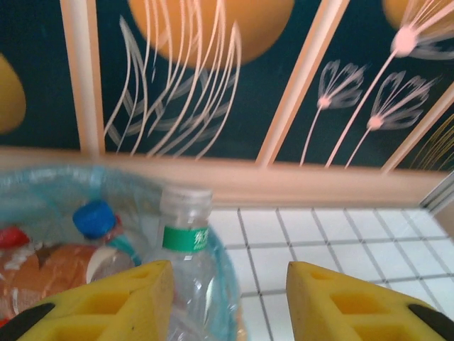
**Going 69mm along the direction the fingers point: short of the blue cap at (x=94, y=218) still? Answer yes or no.**
Yes

**hmm, the red cap at (x=10, y=237)... left of my hand or right?**
Left

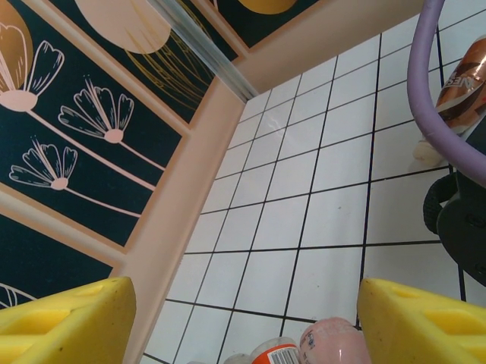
**Going 700mm along the direction the fingers point: short of the brown-label bottle at (x=465, y=76) still? Answer yes or no.**
No

**hmm, the brown-label bottle at (x=465, y=76)... left of my hand or right?**
Right

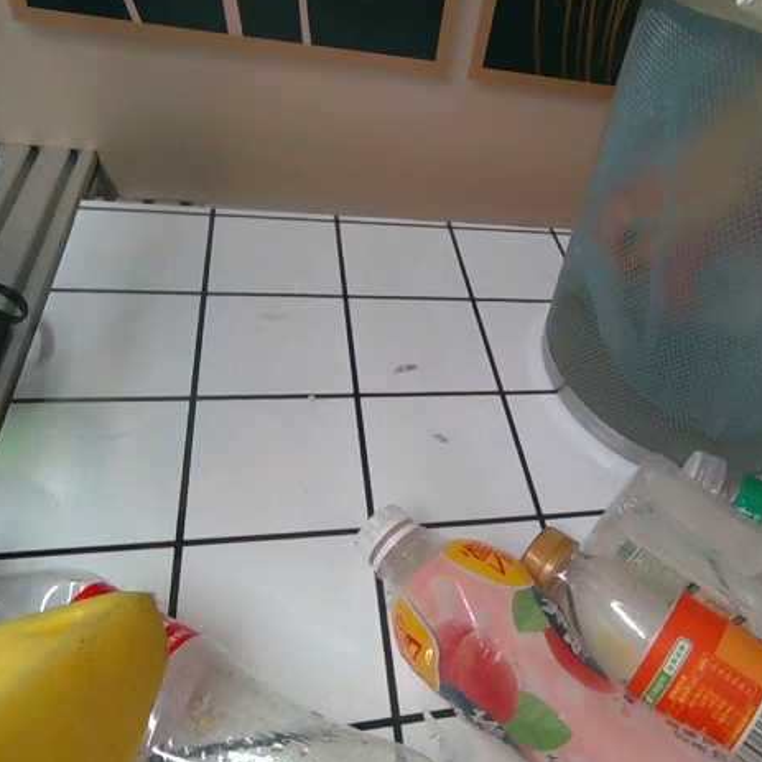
**Going 60mm along the direction the fingers point: short of the orange-labelled bottle at (x=690, y=664) still? Answer yes or no.**
Yes

**hmm, the orange-labelled bottle at (x=690, y=664)... left of my hand or right?**
Right

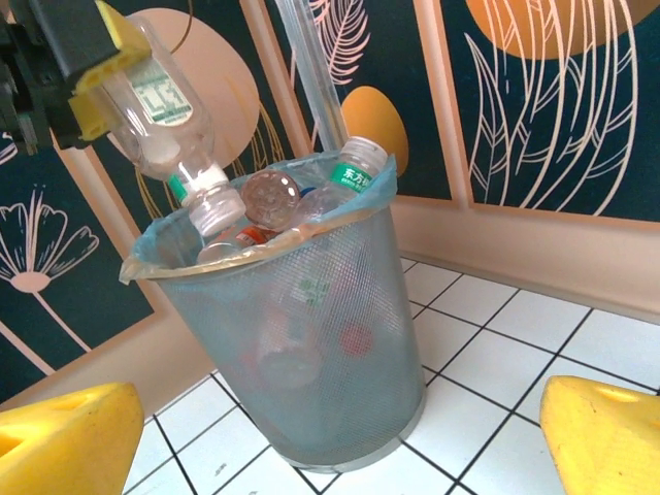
**Going 300mm along the direction the fingers point: short of the heaped bin at (x=309, y=351) still? Answer yes or no.**
No

**hmm, the bottle at (x=155, y=108)... left of my hand or right?**
Left

